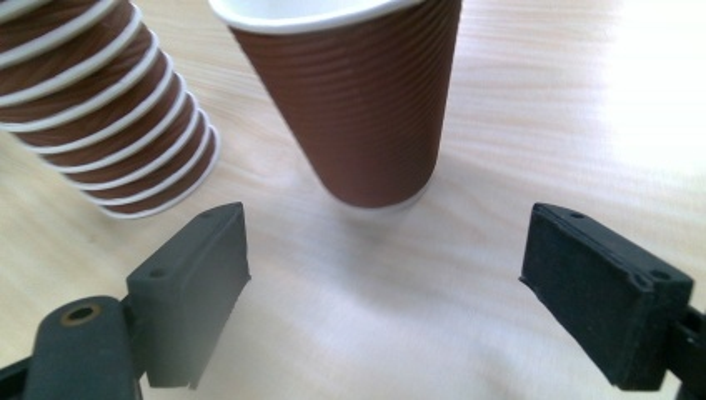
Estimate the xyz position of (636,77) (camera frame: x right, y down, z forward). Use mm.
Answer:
(171, -73, 216)

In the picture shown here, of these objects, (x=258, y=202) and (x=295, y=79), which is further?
(x=258, y=202)

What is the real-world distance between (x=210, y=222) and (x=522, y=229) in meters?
0.142

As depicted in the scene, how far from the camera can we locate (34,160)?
28.5 centimetres

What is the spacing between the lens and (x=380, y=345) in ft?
0.495

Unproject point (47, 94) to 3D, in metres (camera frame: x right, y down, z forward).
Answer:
(-0.133, -0.046, 0.157)

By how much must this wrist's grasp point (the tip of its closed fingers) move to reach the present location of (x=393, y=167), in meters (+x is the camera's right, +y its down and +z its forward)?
(0.009, -0.021, 0.048)

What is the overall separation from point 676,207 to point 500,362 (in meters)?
0.110

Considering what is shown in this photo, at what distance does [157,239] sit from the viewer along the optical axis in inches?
8.26

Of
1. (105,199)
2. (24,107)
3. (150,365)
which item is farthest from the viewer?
(105,199)

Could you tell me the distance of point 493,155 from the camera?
20.0 cm

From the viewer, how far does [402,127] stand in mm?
142

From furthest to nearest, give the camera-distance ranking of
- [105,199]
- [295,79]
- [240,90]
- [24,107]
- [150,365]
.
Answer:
[240,90], [105,199], [24,107], [295,79], [150,365]

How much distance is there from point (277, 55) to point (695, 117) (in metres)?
0.218

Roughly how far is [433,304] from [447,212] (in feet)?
0.159

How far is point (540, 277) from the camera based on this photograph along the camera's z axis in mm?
92

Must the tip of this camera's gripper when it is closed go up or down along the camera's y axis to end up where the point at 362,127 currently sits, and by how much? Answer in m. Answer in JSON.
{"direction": "up", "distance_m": 0.034}

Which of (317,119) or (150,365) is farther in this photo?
(317,119)

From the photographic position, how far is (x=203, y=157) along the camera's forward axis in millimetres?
224

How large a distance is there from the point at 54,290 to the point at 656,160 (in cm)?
32.7

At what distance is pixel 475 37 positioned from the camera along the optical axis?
0.895 feet

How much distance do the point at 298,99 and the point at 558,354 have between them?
13.6 centimetres

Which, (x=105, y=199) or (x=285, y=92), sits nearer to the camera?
(x=285, y=92)

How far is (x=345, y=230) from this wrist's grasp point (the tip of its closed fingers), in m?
0.078

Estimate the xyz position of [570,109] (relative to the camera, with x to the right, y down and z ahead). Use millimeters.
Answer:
(127, -53, 210)

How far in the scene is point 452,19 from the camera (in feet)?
0.398

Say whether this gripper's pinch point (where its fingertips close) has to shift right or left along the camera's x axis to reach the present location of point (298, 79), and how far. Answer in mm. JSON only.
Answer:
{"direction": "left", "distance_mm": 26}
